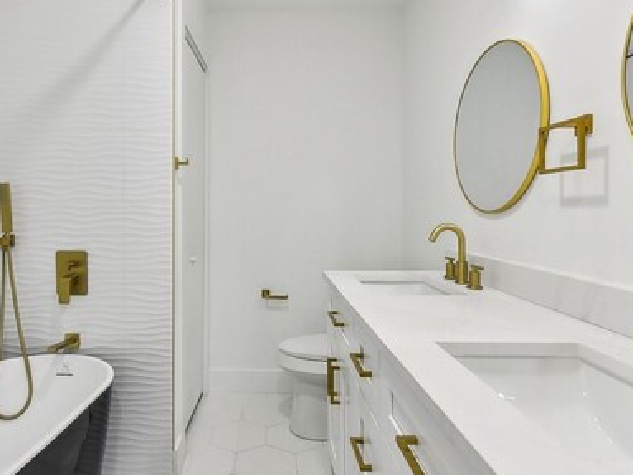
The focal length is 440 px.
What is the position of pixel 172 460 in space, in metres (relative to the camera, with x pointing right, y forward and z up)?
(-0.60, 1.79, -0.91)

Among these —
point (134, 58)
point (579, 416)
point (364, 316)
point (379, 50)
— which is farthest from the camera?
point (379, 50)

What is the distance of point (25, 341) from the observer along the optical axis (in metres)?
1.71

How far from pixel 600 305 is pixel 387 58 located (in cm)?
194

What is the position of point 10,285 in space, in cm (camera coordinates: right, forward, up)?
(-127, 166, -20)

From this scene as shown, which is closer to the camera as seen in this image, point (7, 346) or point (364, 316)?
point (364, 316)

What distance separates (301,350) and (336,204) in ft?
2.99

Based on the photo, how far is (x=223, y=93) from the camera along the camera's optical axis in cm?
257

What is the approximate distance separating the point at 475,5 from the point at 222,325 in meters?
2.09

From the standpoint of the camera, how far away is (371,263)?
275 centimetres

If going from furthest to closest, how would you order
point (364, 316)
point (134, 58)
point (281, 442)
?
point (281, 442), point (134, 58), point (364, 316)

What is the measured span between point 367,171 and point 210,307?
126 centimetres

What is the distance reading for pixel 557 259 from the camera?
1.40 m

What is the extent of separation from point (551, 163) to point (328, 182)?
1.41m

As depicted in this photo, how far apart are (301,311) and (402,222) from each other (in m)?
0.81

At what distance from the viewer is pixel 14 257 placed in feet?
5.52

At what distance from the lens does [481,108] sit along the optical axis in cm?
182

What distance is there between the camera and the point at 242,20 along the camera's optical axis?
2.56 m

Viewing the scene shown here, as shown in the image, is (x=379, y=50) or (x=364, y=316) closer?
(x=364, y=316)

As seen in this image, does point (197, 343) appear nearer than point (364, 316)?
No

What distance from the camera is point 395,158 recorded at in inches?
107

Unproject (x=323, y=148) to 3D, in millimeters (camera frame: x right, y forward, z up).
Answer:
(22, 2676, 549)

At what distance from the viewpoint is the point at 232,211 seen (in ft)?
8.64
